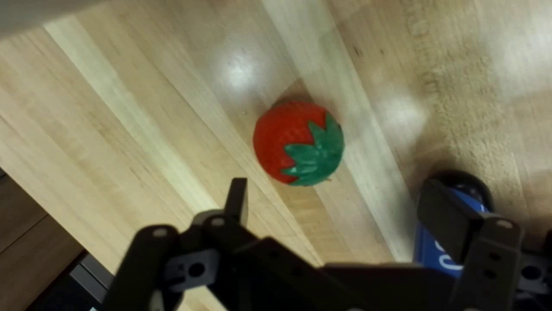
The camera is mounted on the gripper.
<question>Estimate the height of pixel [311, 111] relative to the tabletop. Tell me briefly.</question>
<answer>Its height is 18 millimetres.</answer>
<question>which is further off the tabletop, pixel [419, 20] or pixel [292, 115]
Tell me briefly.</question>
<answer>Pixel [292, 115] is higher.</answer>
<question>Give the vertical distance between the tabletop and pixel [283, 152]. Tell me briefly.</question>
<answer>It's 35 millimetres up.</answer>
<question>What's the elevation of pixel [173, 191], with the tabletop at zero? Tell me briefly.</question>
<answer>Its height is 0 millimetres.</answer>
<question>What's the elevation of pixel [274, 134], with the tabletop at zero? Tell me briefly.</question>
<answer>It's 30 millimetres up.</answer>
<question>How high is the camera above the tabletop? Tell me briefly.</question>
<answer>The camera is at 159 millimetres.</answer>
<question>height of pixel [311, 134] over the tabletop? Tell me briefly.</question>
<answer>It's 28 millimetres up.</answer>
